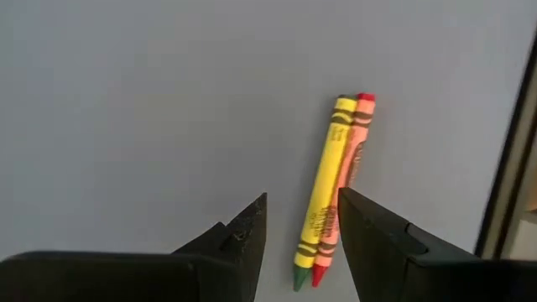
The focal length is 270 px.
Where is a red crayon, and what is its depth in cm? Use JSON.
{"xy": [346, 171], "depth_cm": 12.4}
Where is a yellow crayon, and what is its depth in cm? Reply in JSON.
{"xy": [323, 186], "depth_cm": 12.3}
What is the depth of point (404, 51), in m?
0.13
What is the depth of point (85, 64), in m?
0.10
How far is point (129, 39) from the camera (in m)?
0.11
